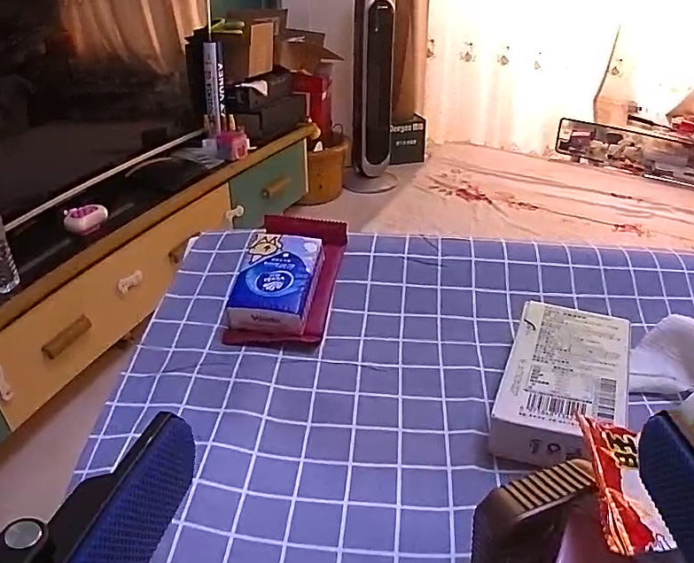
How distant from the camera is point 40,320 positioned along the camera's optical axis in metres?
1.120

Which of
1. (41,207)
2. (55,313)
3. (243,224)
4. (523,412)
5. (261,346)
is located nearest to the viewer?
(523,412)

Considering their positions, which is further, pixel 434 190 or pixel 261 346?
pixel 434 190

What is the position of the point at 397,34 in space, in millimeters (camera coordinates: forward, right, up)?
(2448, 224, 1193)

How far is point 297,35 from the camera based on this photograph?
208.2 cm

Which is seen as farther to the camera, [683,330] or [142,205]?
[142,205]

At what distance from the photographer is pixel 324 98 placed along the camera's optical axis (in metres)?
2.236

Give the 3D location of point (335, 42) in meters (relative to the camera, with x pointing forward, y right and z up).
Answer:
(2.279, -0.070, 1.067)

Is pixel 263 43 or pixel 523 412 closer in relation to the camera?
pixel 523 412

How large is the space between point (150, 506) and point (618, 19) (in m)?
2.819

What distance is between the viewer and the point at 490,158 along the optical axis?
236.6 cm

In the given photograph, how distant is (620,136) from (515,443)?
2.412 meters

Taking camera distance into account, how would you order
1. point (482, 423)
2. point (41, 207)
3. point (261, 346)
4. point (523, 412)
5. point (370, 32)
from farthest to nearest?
point (370, 32) → point (41, 207) → point (261, 346) → point (482, 423) → point (523, 412)

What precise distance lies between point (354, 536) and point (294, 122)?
1.969 meters

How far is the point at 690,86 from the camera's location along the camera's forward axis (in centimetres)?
220.0

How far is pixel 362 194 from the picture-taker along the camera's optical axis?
2.334 metres

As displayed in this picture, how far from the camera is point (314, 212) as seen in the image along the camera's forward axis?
2229 mm

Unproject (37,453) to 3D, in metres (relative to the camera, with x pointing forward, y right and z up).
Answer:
(1.138, -0.768, -0.419)

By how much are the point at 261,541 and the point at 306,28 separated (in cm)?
237.9

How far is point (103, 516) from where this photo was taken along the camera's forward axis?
0.247 feet

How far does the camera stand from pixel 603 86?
2.392m

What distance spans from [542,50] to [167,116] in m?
1.813

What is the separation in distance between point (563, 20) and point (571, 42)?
0.394 feet
